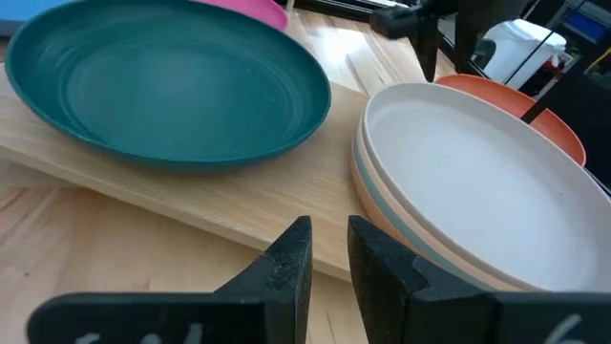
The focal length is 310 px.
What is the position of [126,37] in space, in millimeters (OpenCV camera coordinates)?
(-129, -98, 223)

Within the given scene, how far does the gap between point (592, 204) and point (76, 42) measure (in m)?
0.36

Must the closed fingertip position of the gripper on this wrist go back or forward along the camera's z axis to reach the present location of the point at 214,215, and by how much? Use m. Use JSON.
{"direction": "forward", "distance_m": 0.065}

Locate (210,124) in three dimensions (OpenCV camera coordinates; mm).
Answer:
(-65, -33, 214)

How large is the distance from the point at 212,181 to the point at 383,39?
47.9 cm

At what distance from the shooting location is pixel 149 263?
0.600 feet

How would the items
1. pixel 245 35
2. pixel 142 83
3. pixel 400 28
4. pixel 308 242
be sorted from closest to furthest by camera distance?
pixel 308 242
pixel 142 83
pixel 245 35
pixel 400 28

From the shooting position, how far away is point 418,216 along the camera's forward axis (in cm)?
16.2

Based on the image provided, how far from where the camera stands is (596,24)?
324.1 centimetres

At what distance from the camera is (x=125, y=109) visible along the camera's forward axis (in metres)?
0.19

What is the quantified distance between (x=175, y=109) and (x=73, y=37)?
0.250 feet

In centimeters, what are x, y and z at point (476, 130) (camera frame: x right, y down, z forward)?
(15.0, -3.7, 26.8)

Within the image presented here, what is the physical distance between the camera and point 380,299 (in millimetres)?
78

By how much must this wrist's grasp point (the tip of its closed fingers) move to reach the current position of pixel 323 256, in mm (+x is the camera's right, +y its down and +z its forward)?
(0, 29, 67)

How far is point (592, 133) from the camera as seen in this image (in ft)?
5.48

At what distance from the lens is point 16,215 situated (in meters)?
0.18

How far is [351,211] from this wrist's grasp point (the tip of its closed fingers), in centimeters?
9.7

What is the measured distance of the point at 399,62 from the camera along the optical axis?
1.655 feet

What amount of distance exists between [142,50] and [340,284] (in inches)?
8.62

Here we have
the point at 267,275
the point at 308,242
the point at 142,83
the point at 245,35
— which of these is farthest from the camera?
the point at 245,35

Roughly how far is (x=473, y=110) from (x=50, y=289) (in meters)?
0.32

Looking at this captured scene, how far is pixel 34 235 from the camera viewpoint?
0.572 ft

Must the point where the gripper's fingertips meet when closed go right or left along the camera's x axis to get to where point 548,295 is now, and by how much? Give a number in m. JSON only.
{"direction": "right", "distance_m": 0.018}

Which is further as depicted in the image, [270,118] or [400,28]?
[400,28]

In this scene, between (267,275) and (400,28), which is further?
(400,28)

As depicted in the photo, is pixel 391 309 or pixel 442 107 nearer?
pixel 391 309

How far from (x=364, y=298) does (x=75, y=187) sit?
202 millimetres
